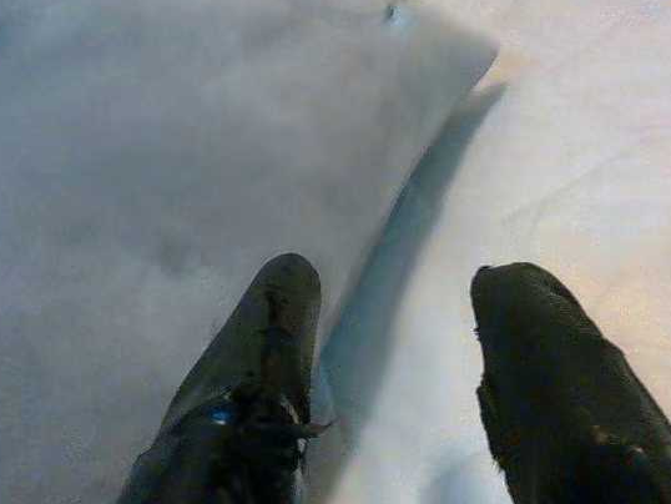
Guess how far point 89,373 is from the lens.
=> 5 inches
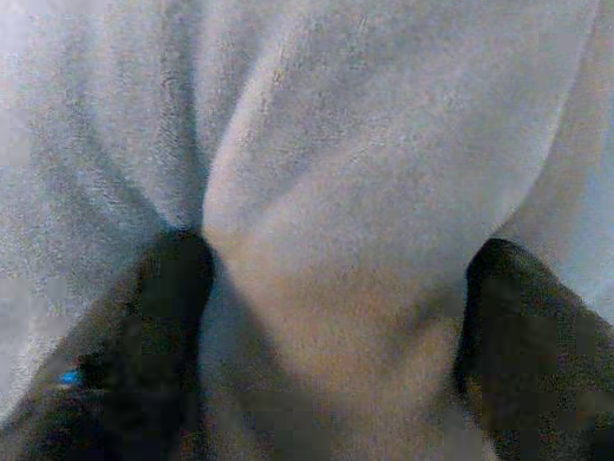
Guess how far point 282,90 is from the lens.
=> 3 inches
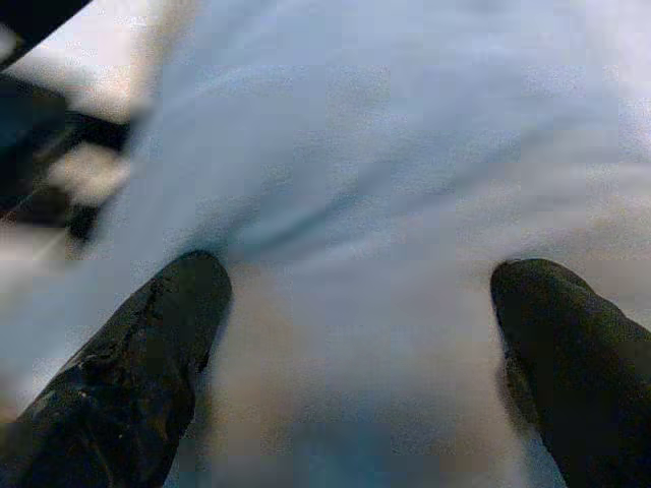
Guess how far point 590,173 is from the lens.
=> 4 inches
